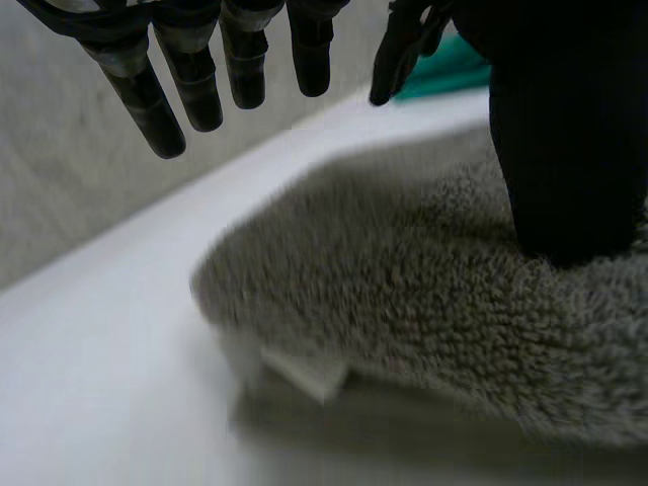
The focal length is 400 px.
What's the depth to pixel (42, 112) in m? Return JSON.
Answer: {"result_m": 0.521}
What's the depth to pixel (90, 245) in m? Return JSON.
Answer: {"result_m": 0.551}
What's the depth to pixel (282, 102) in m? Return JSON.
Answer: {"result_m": 0.734}
